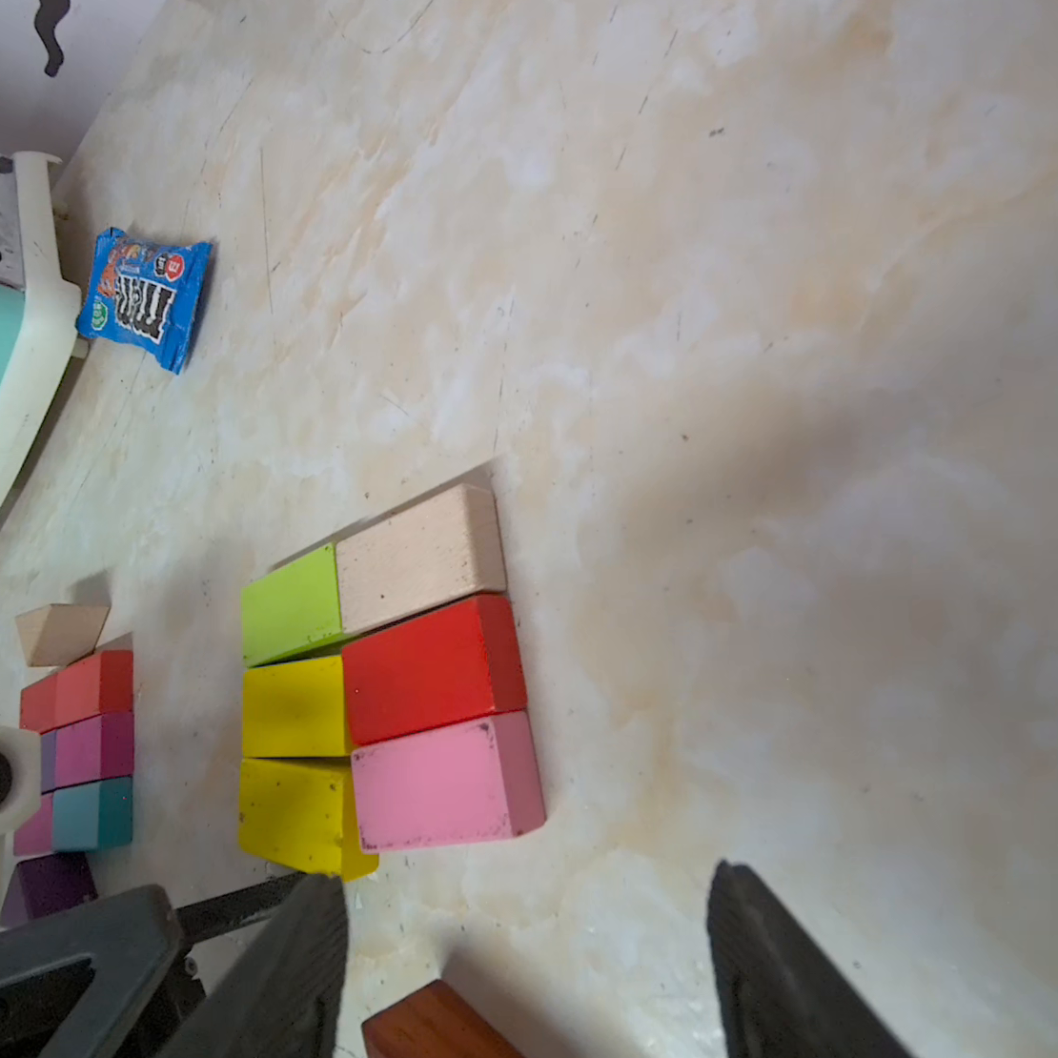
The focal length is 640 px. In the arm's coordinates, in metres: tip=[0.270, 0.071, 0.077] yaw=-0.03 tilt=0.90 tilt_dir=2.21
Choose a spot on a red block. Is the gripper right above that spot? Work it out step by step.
Red block: pixel (428, 674)
Spot straight below the gripper: (709, 826)
Error right in the image: about -0.077 m
Error up in the image: about 0.032 m
Image right, in the arm's axes = (cos(yaw), sin(yaw)) = (cos(-0.03), sin(-0.03)) = (1.000, -0.030)
Image up, in the arm's axes = (-sin(yaw), cos(yaw)) = (0.030, 1.000)
Move = error right * image right + error up * image up = -0.077 * (1.000, -0.030) + 0.032 * (0.030, 1.000) = (-0.076, 0.034) m
Target = tip + move = (0.270, 0.071) + (-0.076, 0.034) = (0.194, 0.105) m
Distance to move = sqrt((-0.076)^2 + 0.034^2) = 0.083 m
Lined up (within 0.02 m)? 0.083 >= 0.02, so no
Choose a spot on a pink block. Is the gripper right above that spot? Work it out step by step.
Pink block: pixel (447, 785)
Spot straight below the gripper: (709, 826)
Error right in the image: about -0.068 m
Error up in the image: about 0.003 m
Image right, in the arm's axes = (cos(yaw), sin(yaw)) = (cos(-0.03), sin(-0.03)) = (1.000, -0.030)
Image up, in the arm's axes = (-sin(yaw), cos(yaw)) = (0.030, 1.000)
Move = error right * image right + error up * image up = -0.068 * (1.000, -0.030) + 0.003 * (0.030, 1.000) = (-0.068, 0.005) m
Target = tip + move = (0.270, 0.071) + (-0.068, 0.005) = (0.202, 0.076) m
Distance to move = sqrt((-0.068)^2 + 0.005^2) = 0.068 m
Lined up (within 0.02 m)? 0.068 >= 0.02, so no
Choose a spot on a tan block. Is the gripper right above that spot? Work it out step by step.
Tan block: pixel (422, 559)
Spot straight below the gripper: (709, 826)
Error right in the image: about -0.081 m
Error up in the image: about 0.064 m
Image right, in the arm's axes = (cos(yaw), sin(yaw)) = (cos(-0.03), sin(-0.03)) = (1.000, -0.030)
Image up, in the arm's axes = (-sin(yaw), cos(yaw)) = (0.030, 1.000)
Move = error right * image right + error up * image up = -0.081 * (1.000, -0.030) + 0.064 * (0.030, 1.000) = (-0.079, 0.066) m
Target = tip + move = (0.270, 0.071) + (-0.079, 0.066) = (0.191, 0.137) m
Distance to move = sqrt((-0.079)^2 + 0.066^2) = 0.103 m
Lined up (within 0.02 m)? 0.103 >= 0.02, so no
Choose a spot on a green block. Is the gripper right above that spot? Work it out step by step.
Green block: pixel (289, 602)
Spot straight below the gripper: (709, 826)
Error right in the image: about -0.150 m
Error up in the image: about 0.055 m
Image right, in the arm's axes = (cos(yaw), sin(yaw)) = (cos(-0.03), sin(-0.03)) = (1.000, -0.030)
Image up, in the arm's axes = (-sin(yaw), cos(yaw)) = (0.030, 1.000)
Move = error right * image right + error up * image up = -0.150 * (1.000, -0.030) + 0.055 * (0.030, 1.000) = (-0.148, 0.059) m
Target = tip + move = (0.270, 0.071) + (-0.148, 0.059) = (0.122, 0.130) m
Distance to move = sqrt((-0.148)^2 + 0.059^2) = 0.159 m
Lined up (within 0.02 m)? 0.159 >= 0.02, so no
